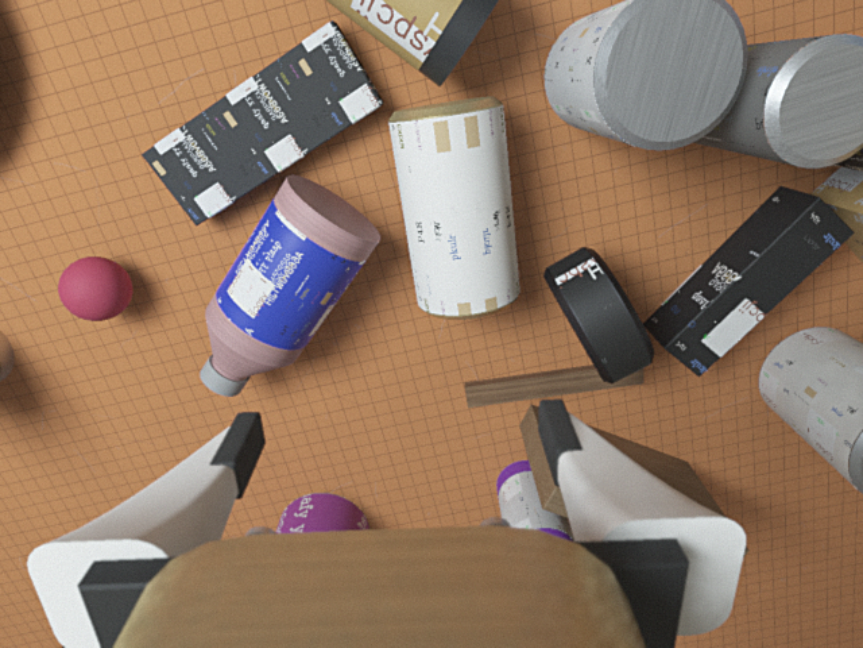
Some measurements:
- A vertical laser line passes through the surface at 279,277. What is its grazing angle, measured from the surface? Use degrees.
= 82
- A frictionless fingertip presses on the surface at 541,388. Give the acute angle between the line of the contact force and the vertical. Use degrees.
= 0
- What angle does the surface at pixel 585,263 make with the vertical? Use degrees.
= 18
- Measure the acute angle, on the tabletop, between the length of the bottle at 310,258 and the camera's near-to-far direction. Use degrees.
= 37
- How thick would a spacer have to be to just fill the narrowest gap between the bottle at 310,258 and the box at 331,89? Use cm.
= 0.7
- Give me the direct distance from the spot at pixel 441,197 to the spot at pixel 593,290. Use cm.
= 10.2
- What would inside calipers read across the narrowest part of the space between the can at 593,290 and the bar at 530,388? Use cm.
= 2.3
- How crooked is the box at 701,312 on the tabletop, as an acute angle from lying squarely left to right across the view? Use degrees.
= 51
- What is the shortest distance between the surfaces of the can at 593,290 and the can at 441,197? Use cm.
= 1.6
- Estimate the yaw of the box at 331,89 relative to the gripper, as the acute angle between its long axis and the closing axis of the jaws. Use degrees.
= 29
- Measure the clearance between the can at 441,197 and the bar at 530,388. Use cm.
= 7.5
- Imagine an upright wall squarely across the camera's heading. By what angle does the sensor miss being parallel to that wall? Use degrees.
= 68
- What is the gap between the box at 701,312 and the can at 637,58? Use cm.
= 11.0
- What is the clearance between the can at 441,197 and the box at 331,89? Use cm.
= 1.0
